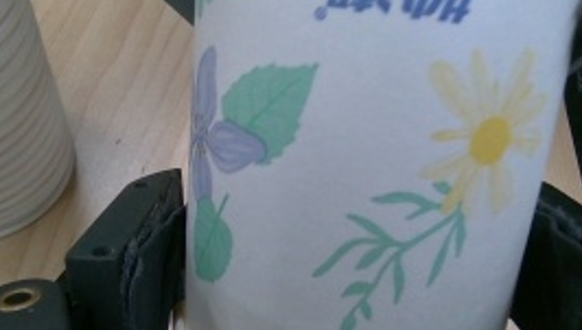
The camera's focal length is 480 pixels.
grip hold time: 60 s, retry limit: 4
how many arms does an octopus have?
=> An octopus has eight arms.
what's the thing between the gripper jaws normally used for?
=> It's normally used for holding drinks.
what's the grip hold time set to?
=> 60 s
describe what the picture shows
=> A dark gripper holds a white paper cup printed with flowers and leaves above a light wood surface, with a ribbed off-white object at the left.
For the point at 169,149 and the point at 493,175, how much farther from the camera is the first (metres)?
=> by 0.140 m
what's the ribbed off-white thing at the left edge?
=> Part of a ribbed, rounded container, maybe a cup
